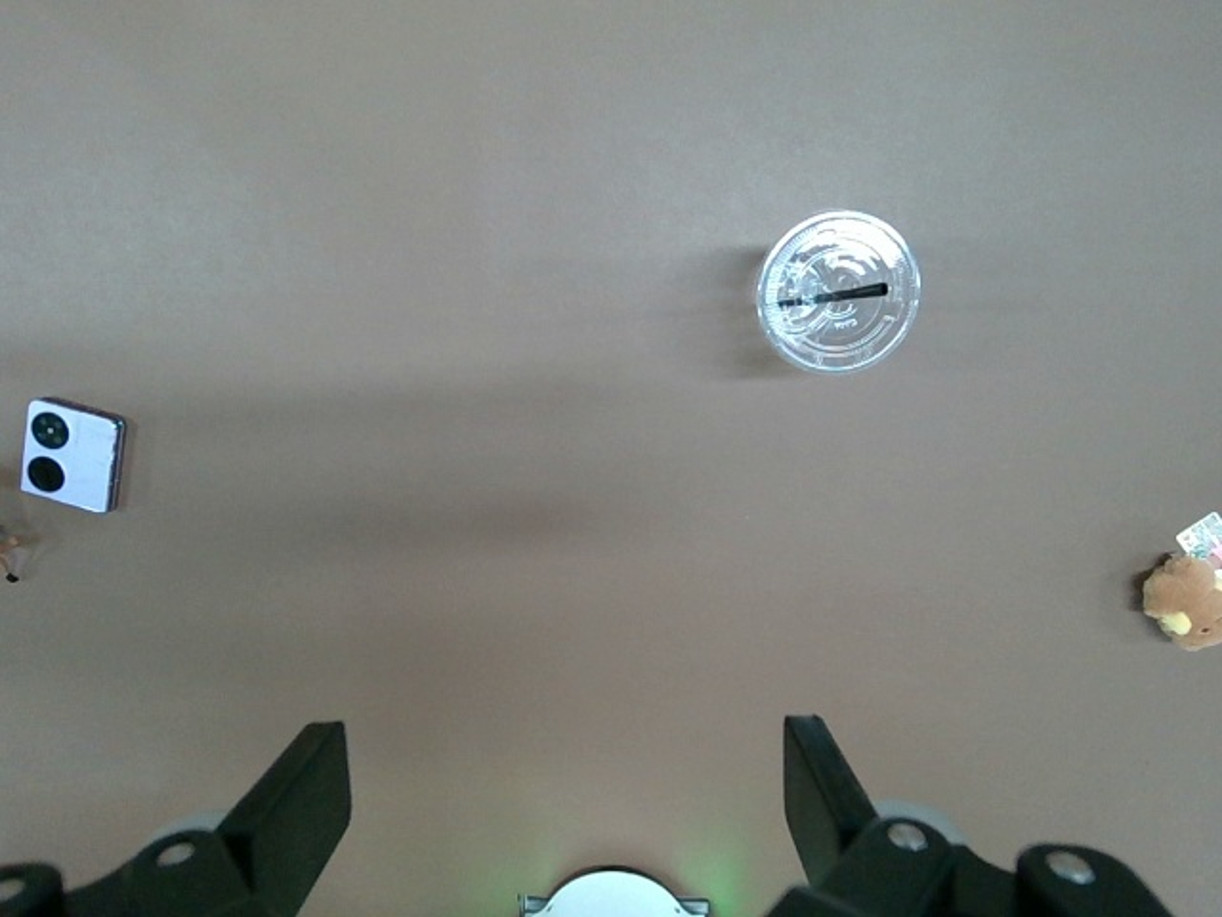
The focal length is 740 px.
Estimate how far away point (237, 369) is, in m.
0.619
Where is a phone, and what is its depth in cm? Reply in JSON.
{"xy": [73, 455], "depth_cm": 62.2}
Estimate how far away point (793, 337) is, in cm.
47.5
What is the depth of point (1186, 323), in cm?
57.4
